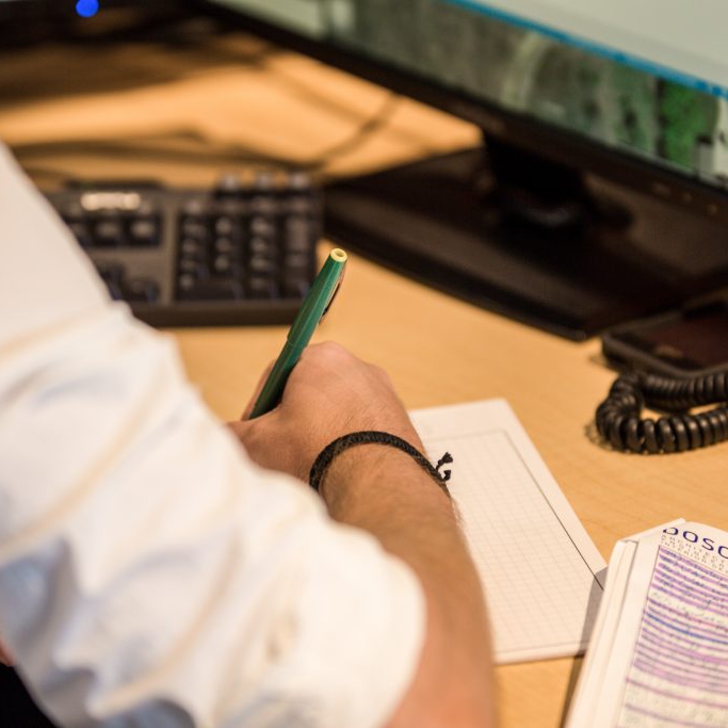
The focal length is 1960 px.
Depth to the black keyboard, please.
Answer: 47.1 inches
Looking at the picture, what's the actual width of the green pen?
Answer: 0.4 inches
what is distance between the black beaded bracelet at <378, 441> and the green pen at <302, 330>
Answer: 3.4 inches
What's your best estimate of how long the black beaded bracelet is?
Answer: 2.5 inches
